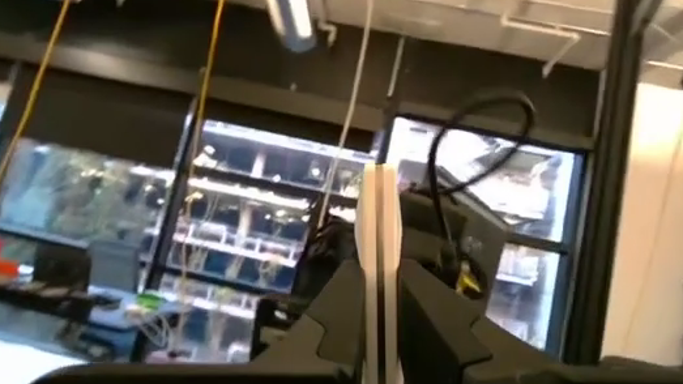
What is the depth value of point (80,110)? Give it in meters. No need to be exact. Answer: Its depth is about 3.13m.
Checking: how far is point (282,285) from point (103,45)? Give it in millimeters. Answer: It's about 2238mm.
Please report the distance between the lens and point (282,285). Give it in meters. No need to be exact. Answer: Somewhere near 3.02m.
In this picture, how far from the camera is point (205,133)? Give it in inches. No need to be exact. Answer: That's 124in.
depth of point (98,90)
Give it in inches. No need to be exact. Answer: 124in, roughly.
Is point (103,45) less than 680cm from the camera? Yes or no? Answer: Yes.
